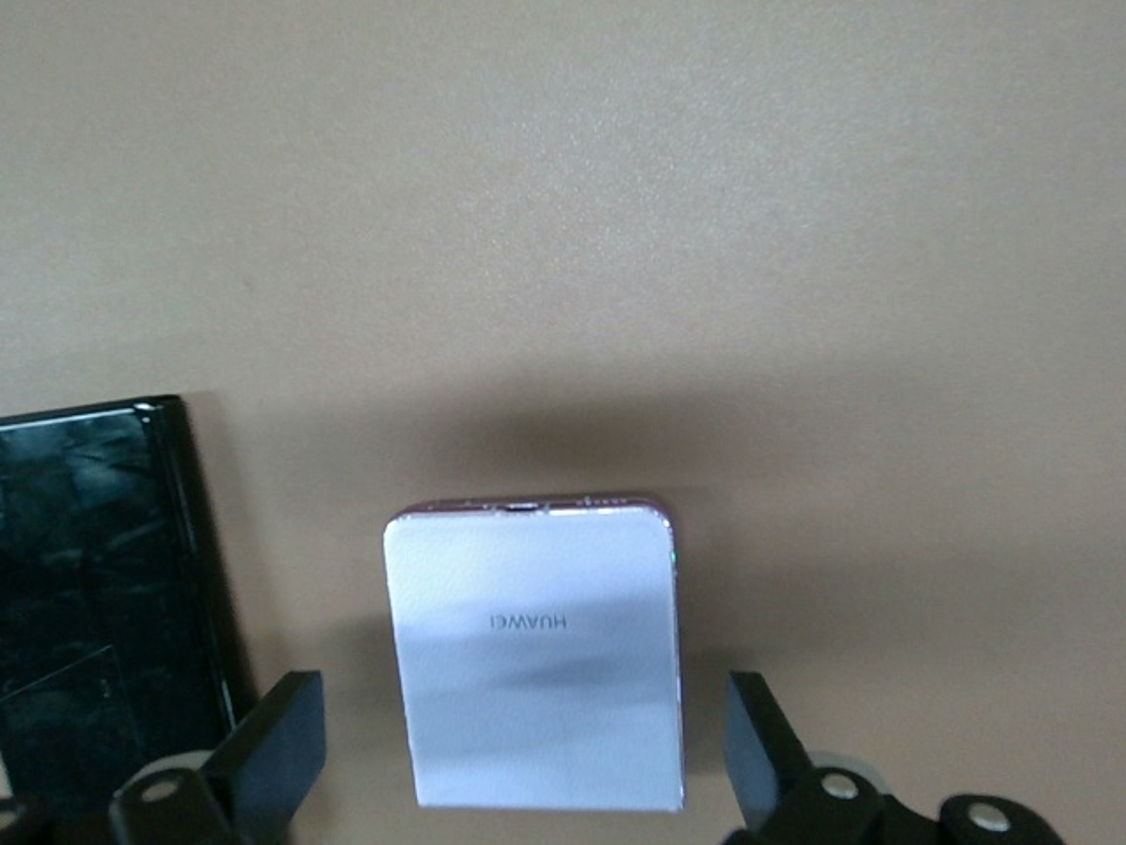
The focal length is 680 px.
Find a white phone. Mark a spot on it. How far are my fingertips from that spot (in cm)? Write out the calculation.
Where the fingertips would meet: pixel (525, 688), depth ≈ 16.4 cm
White phone: pixel (533, 606), depth ≈ 17.3 cm
Ahead = object depth - fingertip depth = 17.3 - 16.4 = 0.9 cm
Right of the fingertips ≈ 0.2 cm
Down from the fingertips ≈ -1.8 cm
Straight-line distance = √(ahead² + right² + down²) = √(0.9² + 0.2² + (-1.8)²) = 2.0 cm
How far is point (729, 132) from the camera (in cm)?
16.1
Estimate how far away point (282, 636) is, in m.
0.195
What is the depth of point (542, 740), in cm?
17.9
